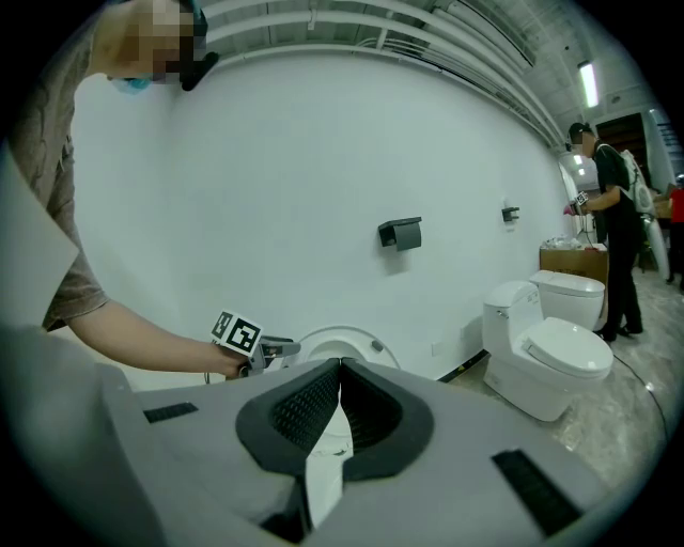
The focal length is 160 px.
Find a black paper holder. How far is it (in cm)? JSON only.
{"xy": [401, 234], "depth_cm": 63.2}
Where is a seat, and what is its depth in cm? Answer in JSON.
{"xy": [340, 345], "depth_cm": 43.0}
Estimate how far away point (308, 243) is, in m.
0.67
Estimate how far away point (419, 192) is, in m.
0.74
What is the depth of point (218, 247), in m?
0.61
